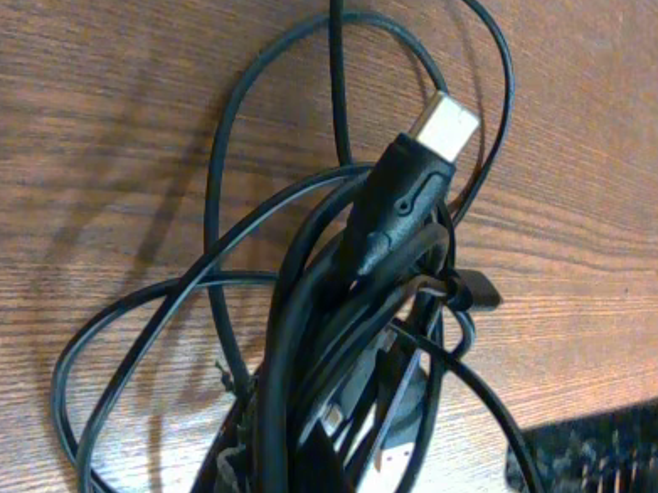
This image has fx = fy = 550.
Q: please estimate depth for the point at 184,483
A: Maybe 15.8cm.
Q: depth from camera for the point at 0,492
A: Maybe 12.3cm.
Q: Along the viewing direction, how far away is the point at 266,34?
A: Maybe 16.3cm.
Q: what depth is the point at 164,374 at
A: Approximately 15.0cm.
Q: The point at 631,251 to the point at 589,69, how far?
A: Somewhere around 13.4cm.
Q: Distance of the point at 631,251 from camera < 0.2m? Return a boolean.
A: false
